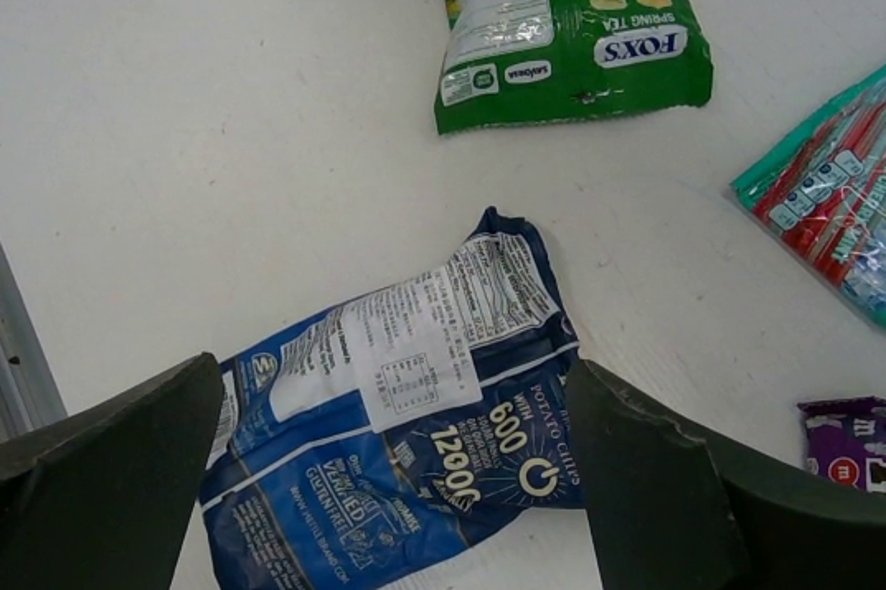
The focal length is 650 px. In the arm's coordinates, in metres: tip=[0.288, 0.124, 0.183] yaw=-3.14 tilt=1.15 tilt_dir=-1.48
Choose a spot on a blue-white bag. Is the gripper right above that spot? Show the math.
Blue-white bag: pixel (403, 421)
Going straight down, the gripper lands at: (464, 419)
Gap right in the picture ≈ -0.025 m
Gap up in the picture ≈ -0.001 m
Picture right, in the arm's axes = (cos(yaw), sin(yaw)) = (cos(-3.14), sin(-3.14)) = (-1.000, -0.002)
Picture up, in the arm's axes = (-sin(yaw), cos(yaw)) = (0.002, -1.000)
Move = gap right × picture right + gap up × picture up = -0.025 × (-1.000, -0.002) + (-0.001) × (0.002, -1.000) = (0.025, 0.001) m
Target = tip + move = (0.288, 0.124) + (0.025, 0.001) = (0.313, 0.125) m
Length of the move = √(0.025² + 0.001²) = 0.025 m
Lined up (within 0.02 m)? 0.025 ≥ 0.02, so no
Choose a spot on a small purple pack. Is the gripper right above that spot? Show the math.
Small purple pack: pixel (875, 445)
Going straight down, the gripper lands at: (464, 419)
Gap right in the picture ≈ 0.162 m
Gap up in the picture ≈ -0.011 m
Picture right, in the arm's axes = (cos(yaw), sin(yaw)) = (cos(-3.14), sin(-3.14)) = (-1.000, -0.002)
Picture up, in the arm's axes = (-sin(yaw), cos(yaw)) = (0.002, -1.000)
Move = gap right × picture right + gap up × picture up = 0.162 × (-1.000, -0.002) + (-0.011) × (0.002, -1.000) = (-0.162, 0.011) m
Target = tip + move = (0.288, 0.124) + (-0.162, 0.011) = (0.126, 0.135) m
Length of the move = √((-0.162)² + 0.011²) = 0.162 m
Lined up (within 0.02 m)? 0.162 ≥ 0.02, so no
